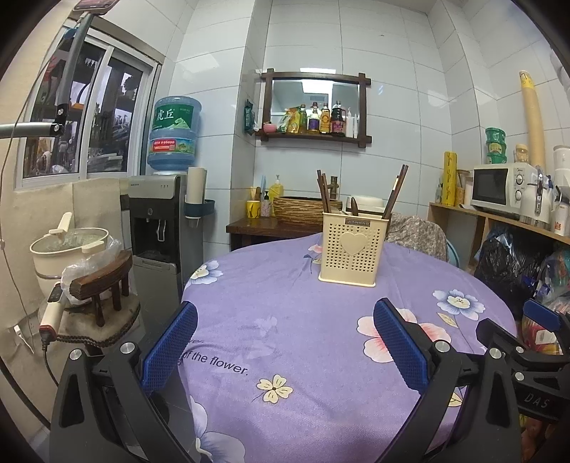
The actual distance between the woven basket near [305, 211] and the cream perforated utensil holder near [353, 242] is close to 61 cm.
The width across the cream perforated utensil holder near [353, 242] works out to 13 cm.
